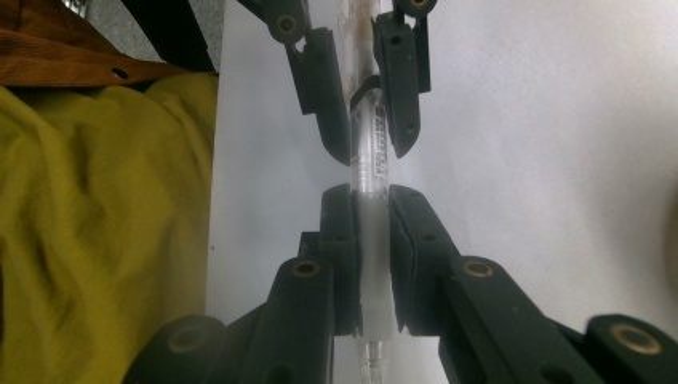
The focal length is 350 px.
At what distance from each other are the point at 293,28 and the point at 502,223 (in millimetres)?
112

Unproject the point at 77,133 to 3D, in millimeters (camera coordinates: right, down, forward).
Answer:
(-191, -42, 253)

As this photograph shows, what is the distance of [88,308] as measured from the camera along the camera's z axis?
0.206 m

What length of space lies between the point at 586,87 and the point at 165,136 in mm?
271

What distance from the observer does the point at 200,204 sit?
0.827 feet

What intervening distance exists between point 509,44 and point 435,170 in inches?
2.92

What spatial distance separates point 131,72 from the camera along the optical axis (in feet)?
1.057

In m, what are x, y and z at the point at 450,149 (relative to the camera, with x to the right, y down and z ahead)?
(0.051, -0.019, 0.157)

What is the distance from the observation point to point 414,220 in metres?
0.082

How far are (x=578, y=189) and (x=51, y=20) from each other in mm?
417

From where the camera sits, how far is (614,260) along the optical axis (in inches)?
5.35

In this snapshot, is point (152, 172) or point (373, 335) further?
point (152, 172)

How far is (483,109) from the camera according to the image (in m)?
0.160

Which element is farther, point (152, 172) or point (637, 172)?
point (152, 172)

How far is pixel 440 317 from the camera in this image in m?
0.068

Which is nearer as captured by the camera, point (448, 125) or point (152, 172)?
point (448, 125)

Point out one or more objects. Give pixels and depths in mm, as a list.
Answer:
- yellow garment (88, 240): 208 mm
- pen (368, 172): 87 mm

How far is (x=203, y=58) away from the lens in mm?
410
